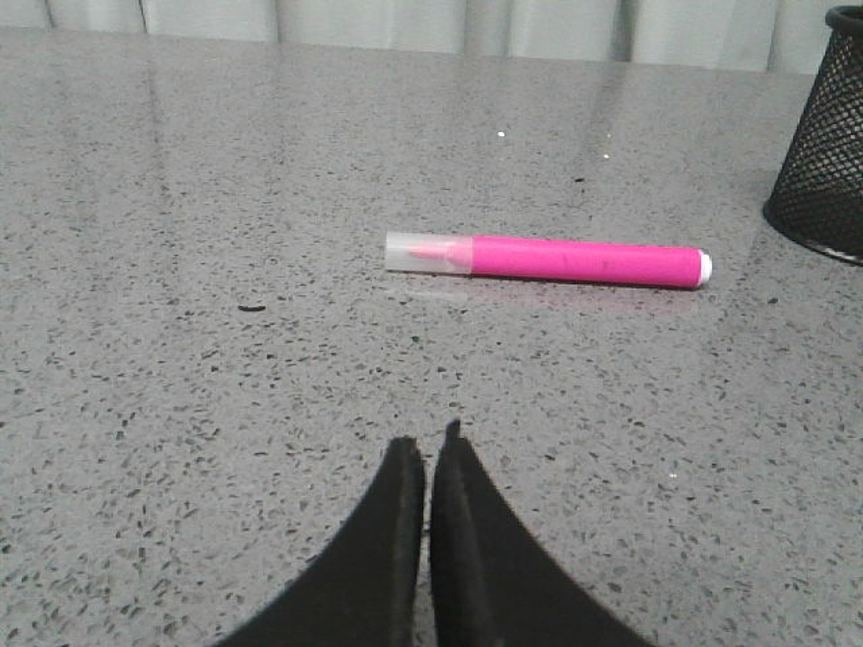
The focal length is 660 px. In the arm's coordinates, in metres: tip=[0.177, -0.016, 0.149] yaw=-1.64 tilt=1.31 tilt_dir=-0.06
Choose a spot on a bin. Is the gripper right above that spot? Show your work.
Bin: pixel (821, 148)
Spot straight below the gripper: (423, 634)
Error right in the image ≈ 0.171 m
Error up in the image ≈ 0.200 m
Image right, in the arm's axes = (cos(yaw), sin(yaw)) = (cos(-1.64), sin(-1.64)) = (-0.069, -0.998)
Image up, in the arm's axes = (-sin(yaw), cos(yaw)) = (0.998, -0.069)
Move = error right · image right + error up · image up = 0.171 · (-0.069, -0.998) + 0.200 · (0.998, -0.069) = (0.188, -0.184) m
Target = tip + move = (0.177, -0.016) + (0.188, -0.184) = (0.365, -0.200) m
Distance to move = √(0.188² + (-0.184)²) = 0.263 m
Lined up (within 0.02 m)? 0.263 ≥ 0.02, so no
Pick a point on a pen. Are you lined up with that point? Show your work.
Pen: pixel (546, 256)
Spot straight below the gripper: (423, 634)
Error right in the image ≈ 0.047 m
Error up in the image ≈ 0.148 m
Image right, in the arm's axes = (cos(yaw), sin(yaw)) = (cos(-1.64), sin(-1.64)) = (-0.069, -0.998)
Image up, in the arm's axes = (-sin(yaw), cos(yaw)) = (0.998, -0.069)
Move = error right · image right + error up · image up = 0.047 · (-0.069, -0.998) + 0.148 · (0.998, -0.069) = (0.144, -0.057) m
Target = tip + move = (0.177, -0.016) + (0.144, -0.057) = (0.321, -0.073) m
Distance to move = √(0.144² + (-0.057)²) = 0.155 m
Lined up (within 0.02 m)? 0.155 ≥ 0.02, so no
